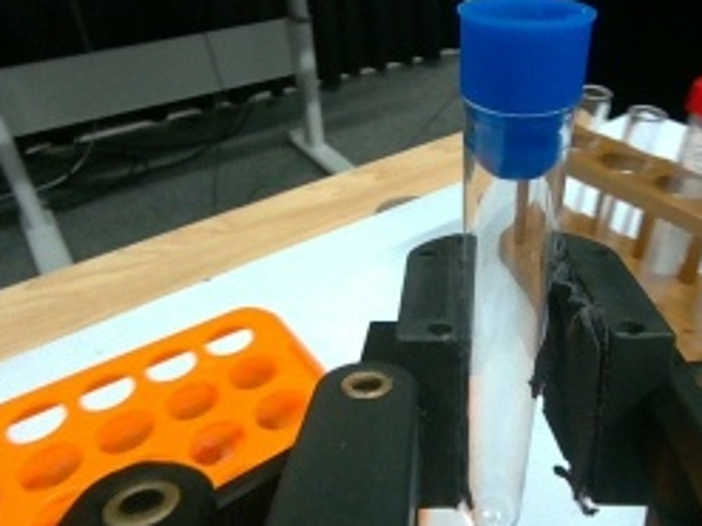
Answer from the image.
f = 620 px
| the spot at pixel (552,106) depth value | 61 mm. |
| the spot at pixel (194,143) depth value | 2016 mm. |
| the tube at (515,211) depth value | 70 mm. |
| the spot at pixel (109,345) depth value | 327 mm. |
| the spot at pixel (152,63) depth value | 1586 mm. |
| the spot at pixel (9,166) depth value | 1512 mm. |
